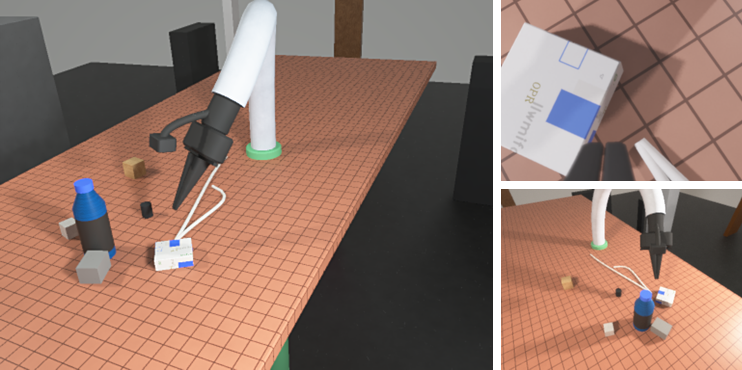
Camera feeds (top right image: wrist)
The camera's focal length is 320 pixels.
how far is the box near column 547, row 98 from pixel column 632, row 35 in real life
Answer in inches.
2.5 inches

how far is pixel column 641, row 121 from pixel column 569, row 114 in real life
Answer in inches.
1.7 inches

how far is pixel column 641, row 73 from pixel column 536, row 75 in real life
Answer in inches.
2.3 inches

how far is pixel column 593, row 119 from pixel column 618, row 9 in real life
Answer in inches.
2.9 inches

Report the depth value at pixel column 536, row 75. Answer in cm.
16.8 centimeters

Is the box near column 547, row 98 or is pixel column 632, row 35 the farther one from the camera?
pixel column 632, row 35

